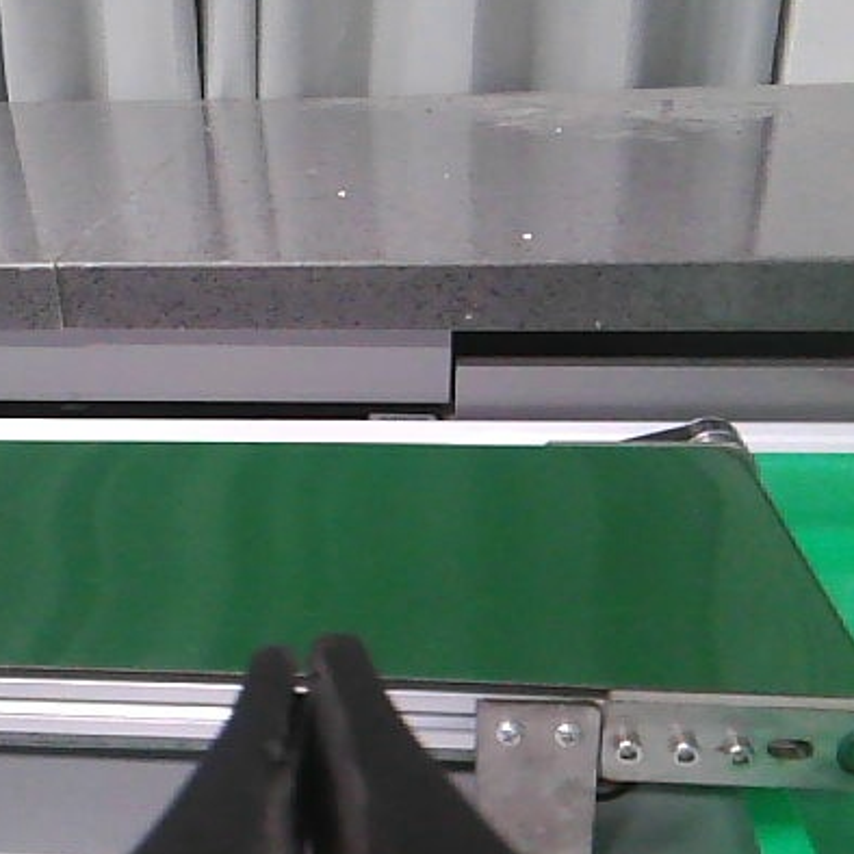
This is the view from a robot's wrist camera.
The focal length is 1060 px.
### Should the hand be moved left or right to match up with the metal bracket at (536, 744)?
From what I can see, right.

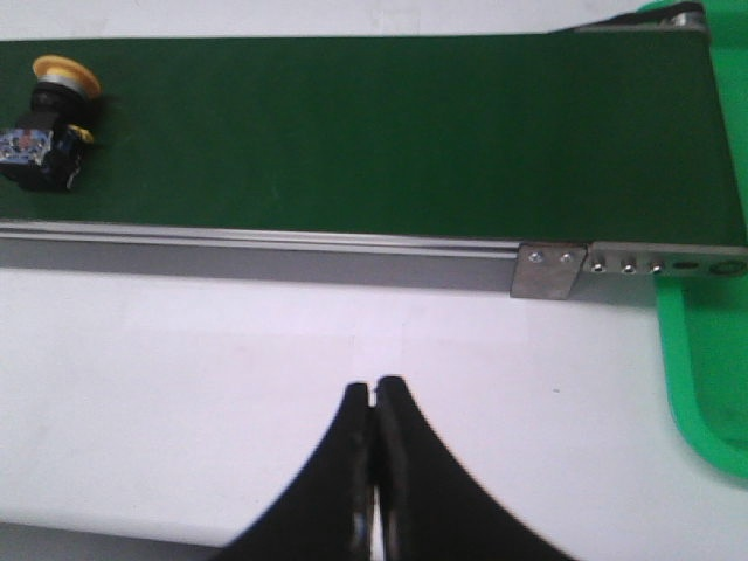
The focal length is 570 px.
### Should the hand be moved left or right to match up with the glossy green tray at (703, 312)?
From what I can see, right.

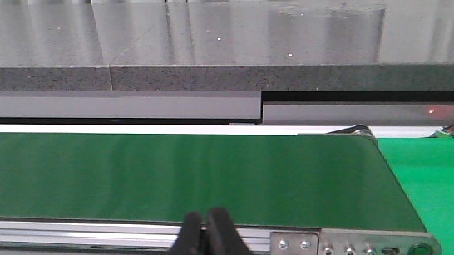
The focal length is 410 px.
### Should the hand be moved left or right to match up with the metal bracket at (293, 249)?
From what I can see, right.

